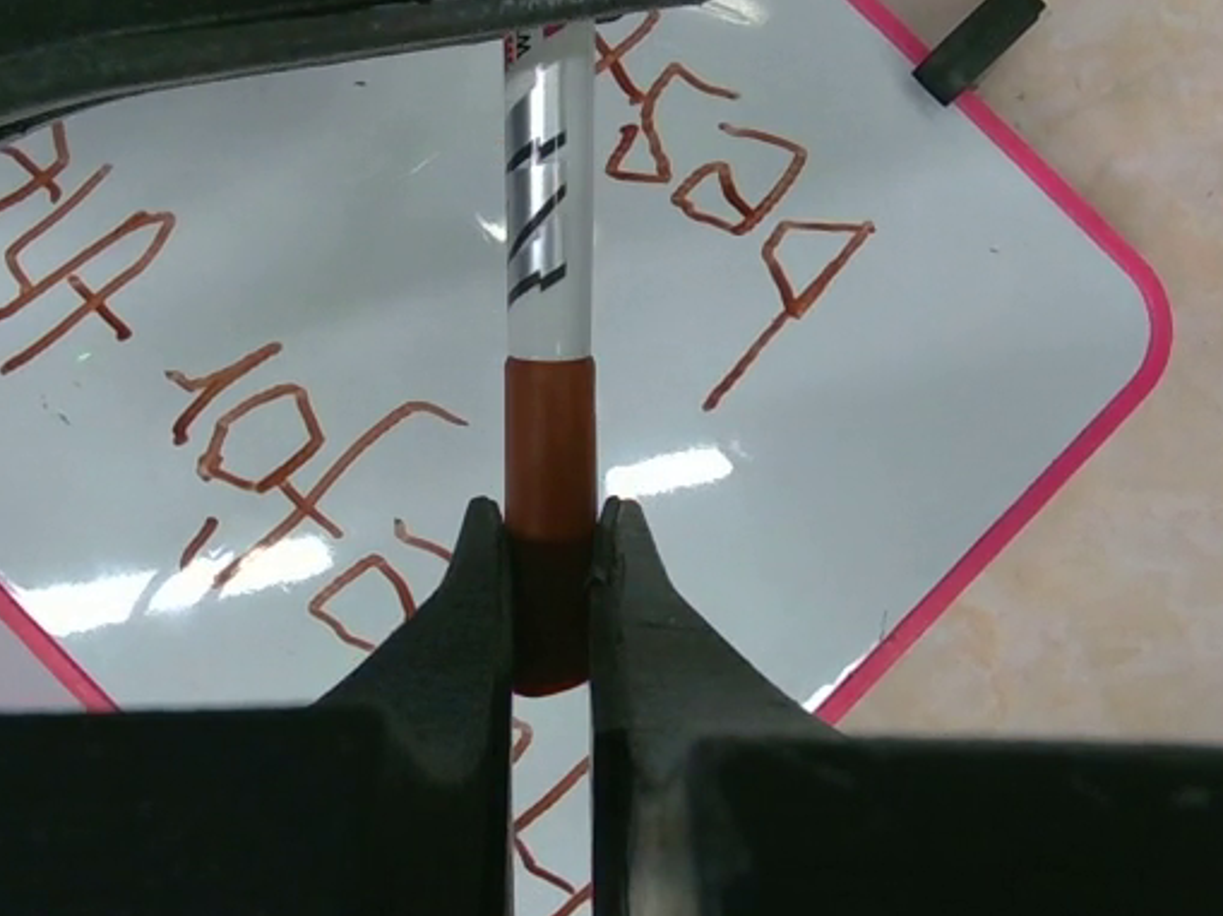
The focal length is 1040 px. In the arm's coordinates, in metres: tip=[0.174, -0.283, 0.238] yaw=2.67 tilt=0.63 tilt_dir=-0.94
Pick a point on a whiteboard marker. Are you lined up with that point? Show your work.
Whiteboard marker: at (551, 82)
Spot straight below the gripper: (944, 135)
Gap right in the image ≈ -0.001 m
Gap up in the image ≈ 0.065 m
Image right, in the arm's axes = (cos(yaw), sin(yaw)) = (cos(2.67), sin(2.67)) = (-0.891, 0.454)
Image up, in the arm's axes = (-sin(yaw), cos(yaw)) = (-0.454, -0.891)
Move = gap right × image right + gap up × image up = -0.001 × (-0.891, 0.454) + 0.065 × (-0.454, -0.891) = (-0.029, -0.058) m
New position = tip + move = (0.174, -0.283) + (-0.029, -0.058) = (0.145, -0.341) m
Length of the move = √((-0.029)² + (-0.058)²) = 0.065 m
Lined up (within 0.02 m)? 0.065 ≥ 0.02, so no
